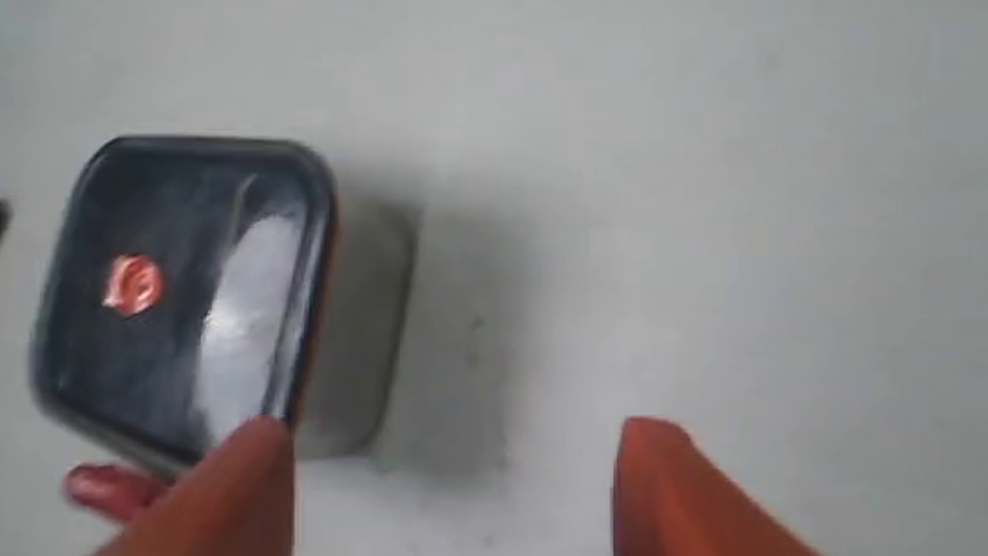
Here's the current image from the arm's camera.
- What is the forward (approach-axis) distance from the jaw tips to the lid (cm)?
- 27 centimeters more.
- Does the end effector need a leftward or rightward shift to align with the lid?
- Pretty sure it's left.
